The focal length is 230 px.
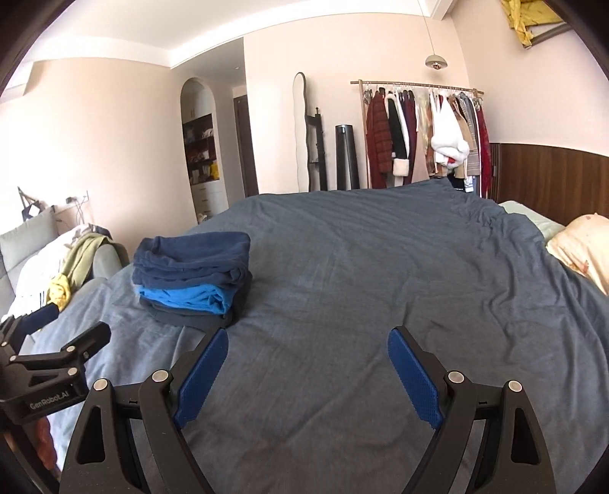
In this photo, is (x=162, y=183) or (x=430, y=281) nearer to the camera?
(x=430, y=281)

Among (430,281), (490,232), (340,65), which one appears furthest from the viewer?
(340,65)

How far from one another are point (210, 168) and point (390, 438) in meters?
3.990

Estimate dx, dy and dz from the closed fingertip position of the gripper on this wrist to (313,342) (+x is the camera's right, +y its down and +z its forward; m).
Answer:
(0.006, 0.091, 0.224)

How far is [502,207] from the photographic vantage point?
29.42 inches

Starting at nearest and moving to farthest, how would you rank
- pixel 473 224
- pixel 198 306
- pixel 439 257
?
pixel 198 306 < pixel 439 257 < pixel 473 224

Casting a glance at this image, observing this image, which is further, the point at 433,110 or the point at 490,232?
the point at 433,110

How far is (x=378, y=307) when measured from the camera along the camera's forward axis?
0.416 metres

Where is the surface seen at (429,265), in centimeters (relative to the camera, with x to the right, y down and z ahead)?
(30.4, 1.0, 53.6)

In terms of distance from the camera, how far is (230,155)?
10.592ft

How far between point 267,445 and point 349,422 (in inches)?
3.75

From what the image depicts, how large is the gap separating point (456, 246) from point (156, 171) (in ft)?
8.379

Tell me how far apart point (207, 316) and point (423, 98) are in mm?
1705

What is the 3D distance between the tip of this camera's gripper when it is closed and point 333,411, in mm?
177

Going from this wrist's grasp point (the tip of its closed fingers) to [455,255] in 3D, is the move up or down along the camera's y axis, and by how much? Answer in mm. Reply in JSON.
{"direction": "up", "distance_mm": 54}

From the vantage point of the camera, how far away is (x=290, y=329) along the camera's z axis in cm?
38.6

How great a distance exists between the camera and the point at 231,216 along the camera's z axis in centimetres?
119.7

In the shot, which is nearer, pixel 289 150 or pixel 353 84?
pixel 353 84

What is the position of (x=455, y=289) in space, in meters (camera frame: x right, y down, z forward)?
(0.317, 0.060, 0.433)

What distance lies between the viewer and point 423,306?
40.1cm

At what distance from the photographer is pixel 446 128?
1.126 metres

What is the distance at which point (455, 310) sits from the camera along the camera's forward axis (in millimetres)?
373

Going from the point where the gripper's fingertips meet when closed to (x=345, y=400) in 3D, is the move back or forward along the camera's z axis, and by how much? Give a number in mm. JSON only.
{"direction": "forward", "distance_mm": 118}

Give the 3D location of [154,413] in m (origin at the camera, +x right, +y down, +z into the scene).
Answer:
(-0.047, 0.047, 0.049)

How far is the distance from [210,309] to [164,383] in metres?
0.356

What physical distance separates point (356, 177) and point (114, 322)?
1.822 meters

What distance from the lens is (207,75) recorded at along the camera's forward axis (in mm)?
2216
